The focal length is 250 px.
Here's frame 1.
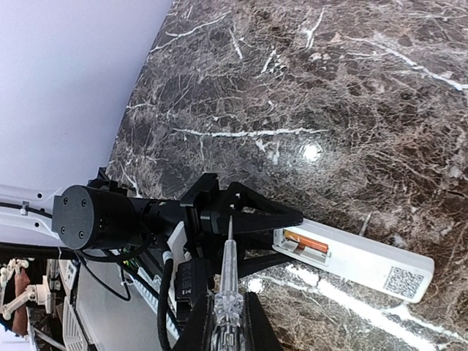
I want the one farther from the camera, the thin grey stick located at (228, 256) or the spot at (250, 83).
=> The spot at (250, 83).
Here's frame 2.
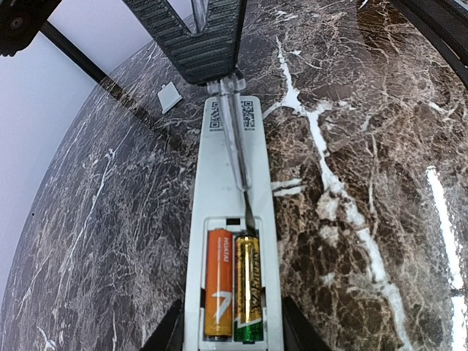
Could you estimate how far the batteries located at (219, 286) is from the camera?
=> 8.7 cm.
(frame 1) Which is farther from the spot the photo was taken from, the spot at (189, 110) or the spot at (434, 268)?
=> The spot at (189, 110).
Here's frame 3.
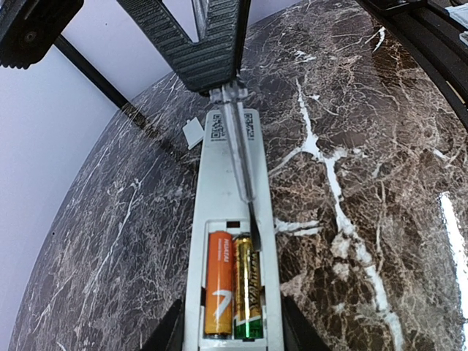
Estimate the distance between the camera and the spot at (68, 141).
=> 60.9 cm.
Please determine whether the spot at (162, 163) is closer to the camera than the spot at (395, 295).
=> No.
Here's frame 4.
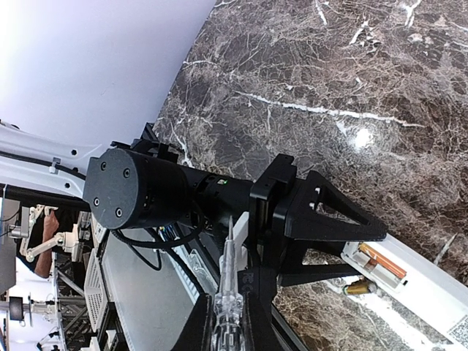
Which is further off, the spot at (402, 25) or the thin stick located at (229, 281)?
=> The spot at (402, 25).
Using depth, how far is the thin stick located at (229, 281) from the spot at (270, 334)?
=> 4.1 cm.
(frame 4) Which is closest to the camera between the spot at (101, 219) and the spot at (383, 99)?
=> The spot at (101, 219).
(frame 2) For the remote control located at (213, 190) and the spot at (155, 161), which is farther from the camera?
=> The spot at (155, 161).
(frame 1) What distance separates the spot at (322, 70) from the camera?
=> 26.1 cm.
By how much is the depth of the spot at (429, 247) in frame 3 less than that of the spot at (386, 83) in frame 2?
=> 3.2 cm.
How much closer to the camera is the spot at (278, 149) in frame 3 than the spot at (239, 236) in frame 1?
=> 6.5 cm.
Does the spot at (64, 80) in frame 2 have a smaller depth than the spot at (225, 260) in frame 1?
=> No.
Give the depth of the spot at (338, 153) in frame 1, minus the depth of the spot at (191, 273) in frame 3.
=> 14.4 cm.
